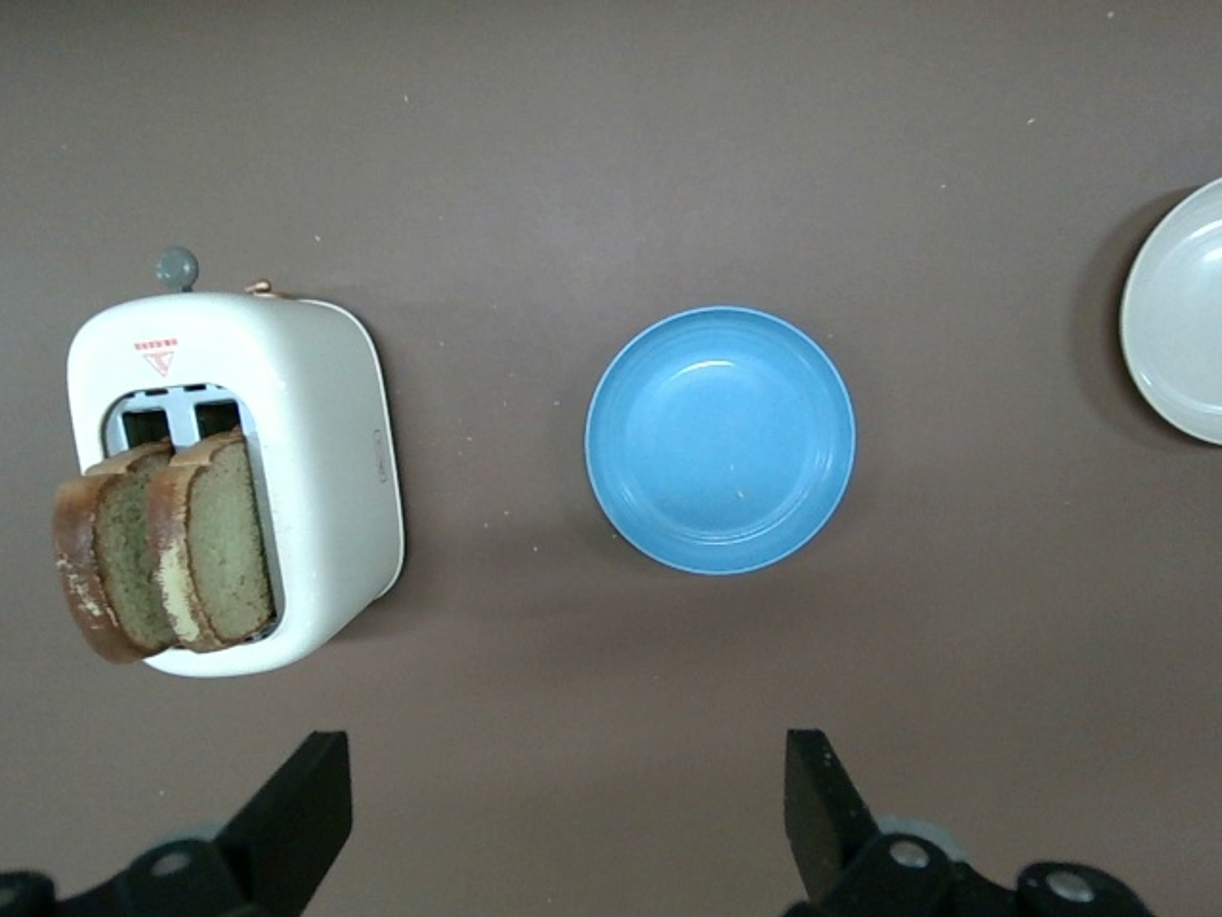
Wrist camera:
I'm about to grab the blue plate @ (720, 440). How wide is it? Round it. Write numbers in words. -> twenty centimetres
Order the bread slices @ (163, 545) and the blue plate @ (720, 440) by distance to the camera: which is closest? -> the bread slices
